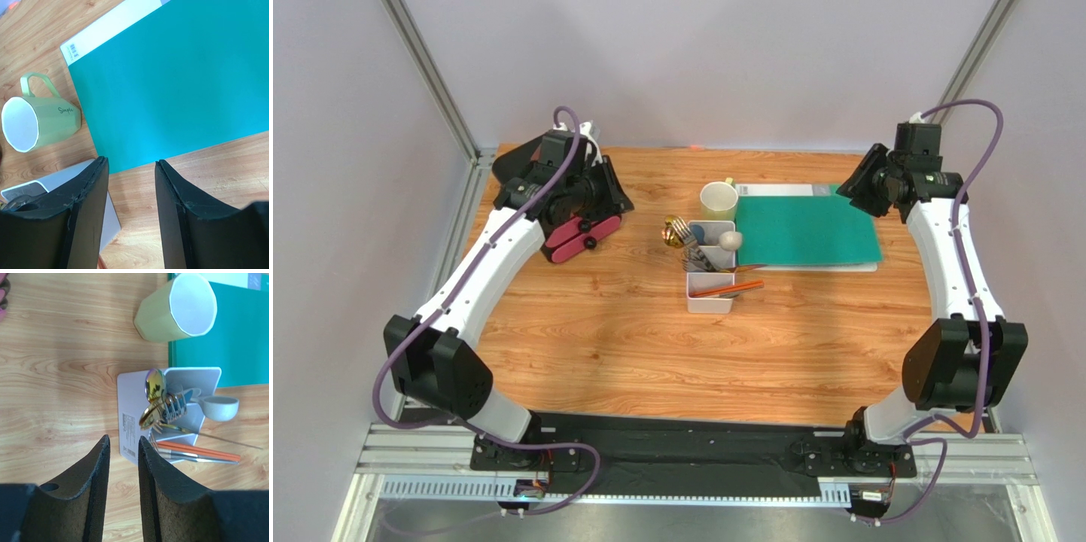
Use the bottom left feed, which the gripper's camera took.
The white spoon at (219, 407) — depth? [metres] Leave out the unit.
0.299

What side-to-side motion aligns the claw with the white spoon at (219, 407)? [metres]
0.117 right

